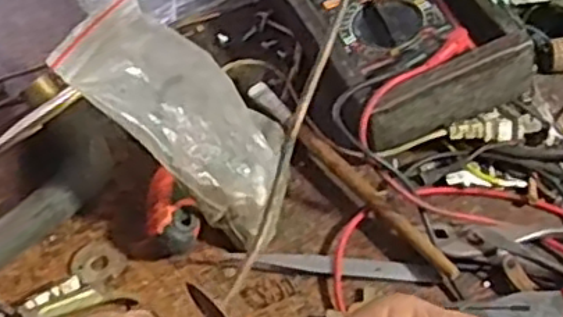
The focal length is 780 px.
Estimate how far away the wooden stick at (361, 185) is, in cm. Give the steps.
Edge pixels: (252, 87), (455, 279)
Physical span: about 16.1 cm
Span in pixels = sqrt((455 - 252)^2 + (279 - 87)^2) = 279 px
Depth = focal length * physical span / span in pixels = 780 * 16.1 / 279 = 45.0 cm
